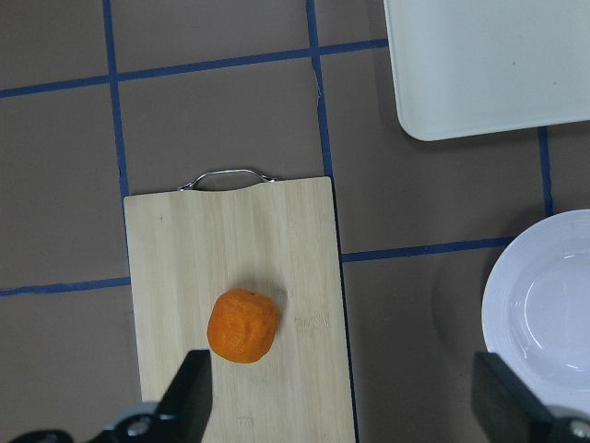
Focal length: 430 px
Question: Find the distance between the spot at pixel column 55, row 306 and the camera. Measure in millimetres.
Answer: 512 mm

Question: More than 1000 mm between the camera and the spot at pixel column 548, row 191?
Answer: no

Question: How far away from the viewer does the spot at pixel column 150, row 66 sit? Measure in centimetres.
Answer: 50.1 cm

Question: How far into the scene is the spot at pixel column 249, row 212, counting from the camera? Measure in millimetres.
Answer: 489 mm

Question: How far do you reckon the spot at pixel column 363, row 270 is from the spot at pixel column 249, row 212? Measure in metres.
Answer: 0.147 m

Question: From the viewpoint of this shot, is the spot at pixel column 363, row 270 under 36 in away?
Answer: yes

